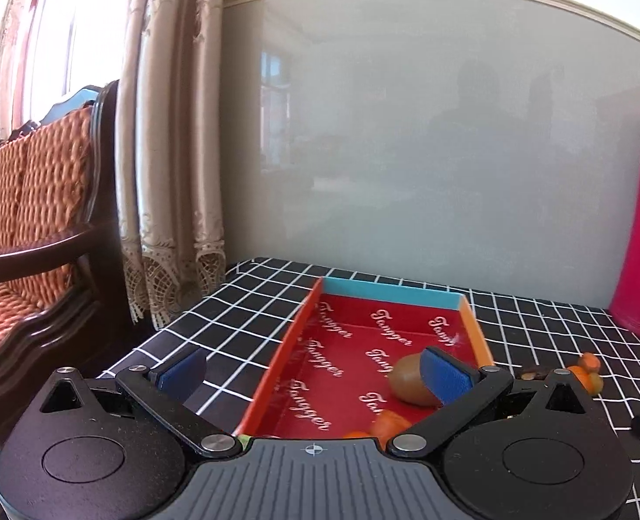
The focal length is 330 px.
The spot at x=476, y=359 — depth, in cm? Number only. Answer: 25.8
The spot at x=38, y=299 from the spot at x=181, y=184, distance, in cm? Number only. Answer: 58.9
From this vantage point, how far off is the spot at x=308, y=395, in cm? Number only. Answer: 26.7
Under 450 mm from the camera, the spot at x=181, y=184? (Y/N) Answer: N
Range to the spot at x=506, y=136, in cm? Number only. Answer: 44.4
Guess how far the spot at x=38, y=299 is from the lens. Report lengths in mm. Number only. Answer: 654
